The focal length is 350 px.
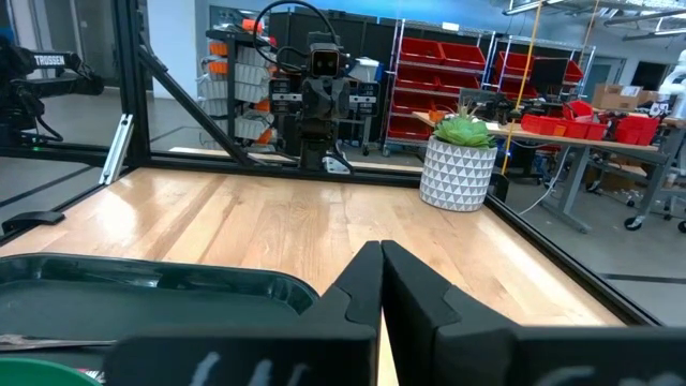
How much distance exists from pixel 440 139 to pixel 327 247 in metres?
0.318

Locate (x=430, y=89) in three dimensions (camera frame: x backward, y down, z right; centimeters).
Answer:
(-374.7, -112.7, 93.0)

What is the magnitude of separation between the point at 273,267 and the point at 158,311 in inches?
5.19

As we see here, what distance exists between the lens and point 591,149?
277.3 centimetres

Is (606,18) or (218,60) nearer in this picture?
(218,60)

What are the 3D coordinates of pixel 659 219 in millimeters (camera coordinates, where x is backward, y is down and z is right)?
(-3230, 241, 2966)

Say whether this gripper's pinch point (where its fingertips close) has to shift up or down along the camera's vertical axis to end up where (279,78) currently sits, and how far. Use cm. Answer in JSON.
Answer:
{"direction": "up", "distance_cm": 20.4}

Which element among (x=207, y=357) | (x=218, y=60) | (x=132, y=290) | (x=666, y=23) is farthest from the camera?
(x=666, y=23)

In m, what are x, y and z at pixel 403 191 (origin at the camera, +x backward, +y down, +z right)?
(-0.728, -0.005, 0.124)

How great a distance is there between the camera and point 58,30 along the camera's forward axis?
14.124 feet

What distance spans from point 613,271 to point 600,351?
107.74 inches

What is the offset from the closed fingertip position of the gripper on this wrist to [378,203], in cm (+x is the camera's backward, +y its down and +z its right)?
(-54.4, -0.1, 5.4)

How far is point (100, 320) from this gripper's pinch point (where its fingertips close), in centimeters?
31.4

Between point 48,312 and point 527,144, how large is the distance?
3.596 metres

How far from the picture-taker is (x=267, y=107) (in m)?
2.796

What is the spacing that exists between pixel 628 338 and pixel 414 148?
4687 mm

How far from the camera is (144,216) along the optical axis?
0.504 meters

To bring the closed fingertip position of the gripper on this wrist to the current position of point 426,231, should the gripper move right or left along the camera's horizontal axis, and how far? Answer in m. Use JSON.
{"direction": "right", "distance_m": 0.120}

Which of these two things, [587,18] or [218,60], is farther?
[587,18]

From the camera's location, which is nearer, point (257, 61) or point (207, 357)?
point (207, 357)

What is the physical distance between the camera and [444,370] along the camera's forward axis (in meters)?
0.054

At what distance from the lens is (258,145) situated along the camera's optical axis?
2.774 metres

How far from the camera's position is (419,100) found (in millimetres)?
3901

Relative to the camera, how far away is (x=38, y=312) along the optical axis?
30.4cm

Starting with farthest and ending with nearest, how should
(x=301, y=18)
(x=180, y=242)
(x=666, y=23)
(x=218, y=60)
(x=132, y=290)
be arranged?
1. (x=666, y=23)
2. (x=301, y=18)
3. (x=218, y=60)
4. (x=180, y=242)
5. (x=132, y=290)

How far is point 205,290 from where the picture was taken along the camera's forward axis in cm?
35.7

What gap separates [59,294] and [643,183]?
464.9cm
